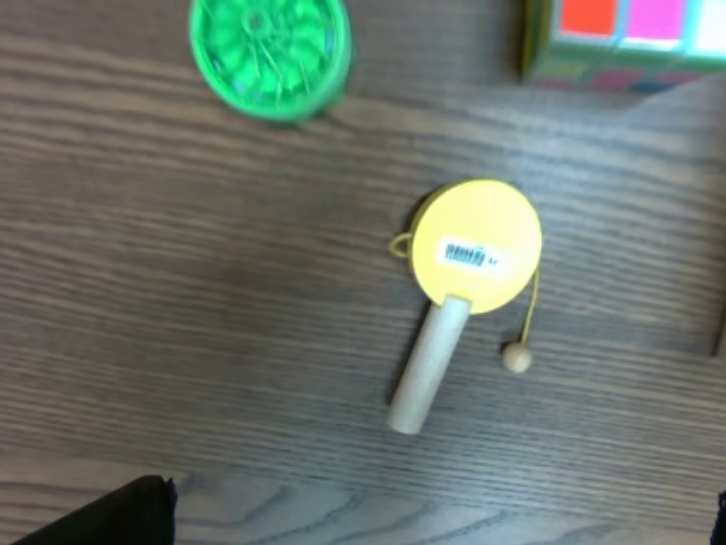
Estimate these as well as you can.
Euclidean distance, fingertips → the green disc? 6 in
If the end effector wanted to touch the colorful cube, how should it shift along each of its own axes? right by 2 in / up by 3 in / forward by 4 in
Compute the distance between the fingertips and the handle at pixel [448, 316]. 5 in
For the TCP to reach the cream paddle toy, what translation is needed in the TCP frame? right by 0 in / up by 0 in / forward by 5 in
